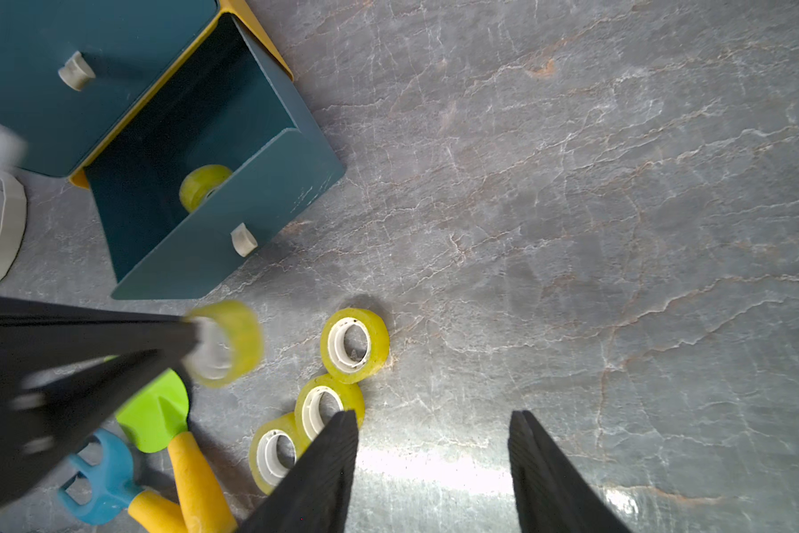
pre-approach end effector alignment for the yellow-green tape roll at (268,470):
0.120 meters to the left / 0.142 meters down
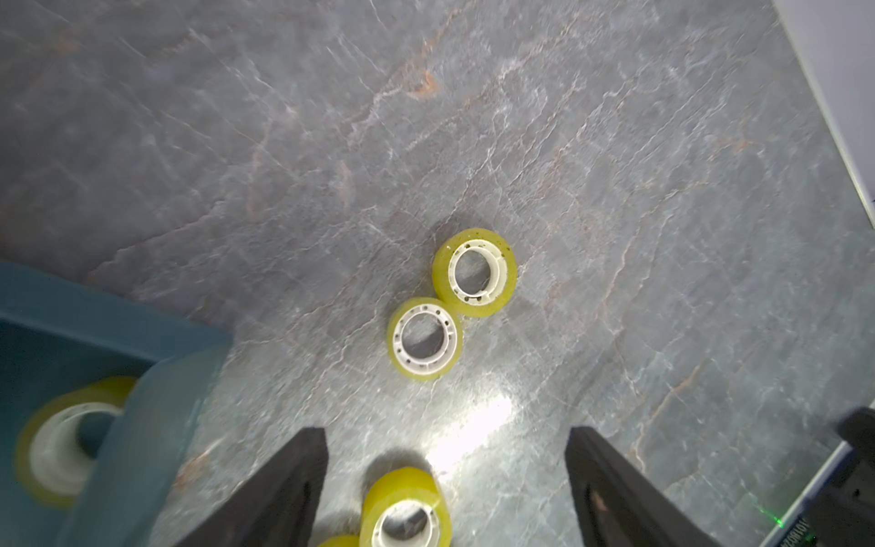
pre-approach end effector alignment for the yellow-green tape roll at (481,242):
0.023 meters to the right / 0.021 meters up
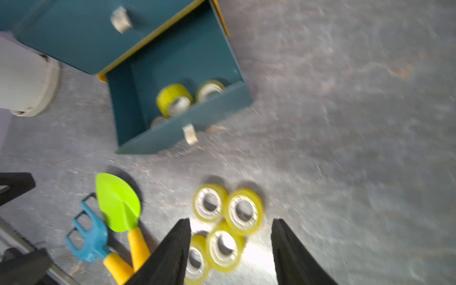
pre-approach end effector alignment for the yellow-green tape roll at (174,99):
0.074 meters to the left / 0.036 meters up
